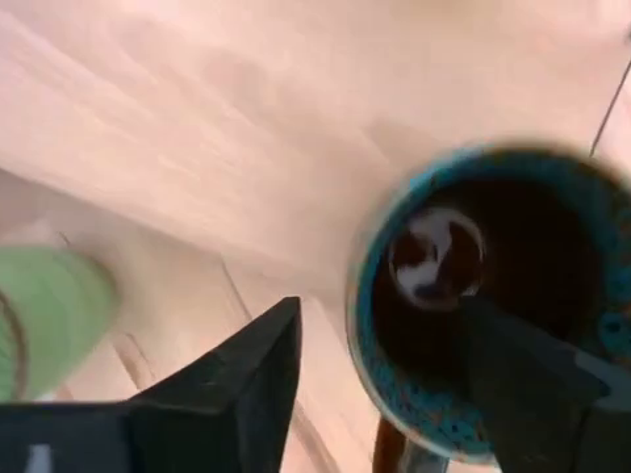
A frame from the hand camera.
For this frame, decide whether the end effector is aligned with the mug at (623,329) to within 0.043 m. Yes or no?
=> no
